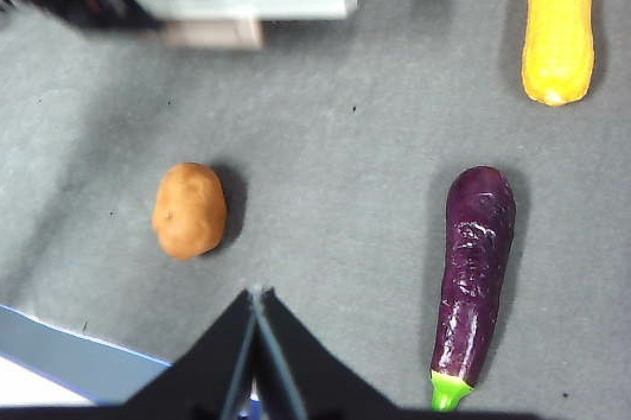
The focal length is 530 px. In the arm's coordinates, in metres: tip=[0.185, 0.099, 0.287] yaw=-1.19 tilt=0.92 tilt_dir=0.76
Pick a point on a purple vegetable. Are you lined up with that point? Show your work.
Purple vegetable: at (479, 201)
Going straight down, the gripper lands at: (436, 410)
Error right in the picture ≈ 0.052 m
Error up in the picture ≈ 0.124 m
Picture right, in the arm's axes = (cos(yaw), sin(yaw)) = (cos(-1.19), sin(-1.19)) = (0.372, -0.928)
Picture up, in the arm's axes = (-sin(yaw), cos(yaw)) = (0.928, 0.372)
Move = error right · picture right + error up · picture up = 0.052 · (0.372, -0.928) + 0.124 · (0.928, 0.372) = (0.134, -0.002) m
New position = tip + move = (0.185, 0.099) + (0.134, -0.002) = (0.319, 0.097) m
Distance to move = √(0.134² + (-0.002)²) = 0.134 m
Lined up (within 0.02 m)? 0.134 ≥ 0.02, so no
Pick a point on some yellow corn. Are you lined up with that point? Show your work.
Yellow corn: at (558, 49)
Going straight down, the gripper lands at: (436, 410)
Error right in the picture ≈ 0.119 m
Error up in the picture ≈ 0.224 m
Picture right, in the arm's axes = (cos(yaw), sin(yaw)) = (cos(-1.19), sin(-1.19)) = (0.372, -0.928)
Picture up, in the arm's axes = (-sin(yaw), cos(yaw)) = (0.928, 0.372)
Move = error right · picture right + error up · picture up = 0.119 · (0.372, -0.928) + 0.224 · (0.928, 0.372) = (0.252, -0.027) m
New position = tip + move = (0.185, 0.099) + (0.252, -0.027) = (0.437, 0.072) m
Distance to move = √(0.252² + (-0.027)²) = 0.253 m
Lined up (within 0.02 m)? 0.253 ≥ 0.02, so no
